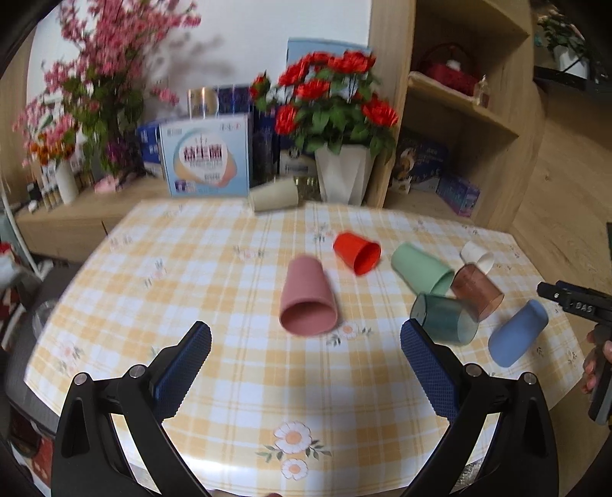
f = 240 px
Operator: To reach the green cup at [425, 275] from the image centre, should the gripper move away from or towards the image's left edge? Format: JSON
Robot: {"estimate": "away from"}
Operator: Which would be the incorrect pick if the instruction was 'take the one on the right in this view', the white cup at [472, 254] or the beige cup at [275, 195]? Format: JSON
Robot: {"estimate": "the beige cup"}
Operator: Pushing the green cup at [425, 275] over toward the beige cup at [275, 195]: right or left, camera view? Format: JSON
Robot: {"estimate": "left"}
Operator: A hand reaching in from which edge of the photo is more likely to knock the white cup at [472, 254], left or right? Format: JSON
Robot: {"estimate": "right"}
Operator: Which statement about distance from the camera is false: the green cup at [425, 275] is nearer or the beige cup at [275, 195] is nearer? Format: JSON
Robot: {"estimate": "the beige cup is nearer"}
